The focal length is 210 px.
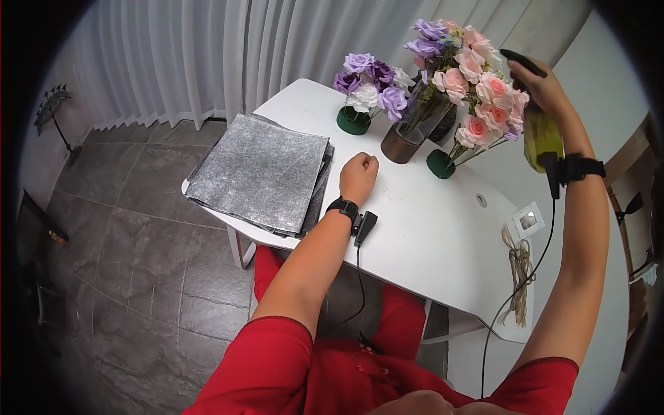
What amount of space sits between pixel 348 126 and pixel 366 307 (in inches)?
38.88

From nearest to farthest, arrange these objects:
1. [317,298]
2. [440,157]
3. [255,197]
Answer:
[317,298]
[255,197]
[440,157]

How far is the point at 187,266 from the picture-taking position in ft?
2.973

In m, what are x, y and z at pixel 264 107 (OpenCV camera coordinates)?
(-0.231, -0.316, 0.545)

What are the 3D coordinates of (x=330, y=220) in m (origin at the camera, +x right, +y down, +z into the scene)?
(-0.022, 0.010, 0.379)

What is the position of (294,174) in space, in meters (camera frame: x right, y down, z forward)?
(-0.104, -0.088, 0.453)

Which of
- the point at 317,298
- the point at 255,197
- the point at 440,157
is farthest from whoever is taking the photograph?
the point at 440,157

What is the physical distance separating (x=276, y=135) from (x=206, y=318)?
3.178ft

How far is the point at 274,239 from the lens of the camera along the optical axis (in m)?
0.392

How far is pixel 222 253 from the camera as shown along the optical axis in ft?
3.298

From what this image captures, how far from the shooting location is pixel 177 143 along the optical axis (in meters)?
1.178

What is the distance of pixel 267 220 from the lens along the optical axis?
395 millimetres

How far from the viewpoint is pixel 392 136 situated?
542mm

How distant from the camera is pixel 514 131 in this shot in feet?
1.281

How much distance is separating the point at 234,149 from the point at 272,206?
6.94 inches

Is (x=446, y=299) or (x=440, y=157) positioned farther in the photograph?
(x=440, y=157)

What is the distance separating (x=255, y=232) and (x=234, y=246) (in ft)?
1.629

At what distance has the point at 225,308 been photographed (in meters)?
0.898

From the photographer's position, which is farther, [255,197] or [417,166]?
[417,166]

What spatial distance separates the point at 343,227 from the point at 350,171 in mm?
126

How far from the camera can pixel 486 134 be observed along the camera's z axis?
36.7cm

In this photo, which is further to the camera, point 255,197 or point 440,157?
point 440,157

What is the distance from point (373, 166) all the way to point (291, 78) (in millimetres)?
1067
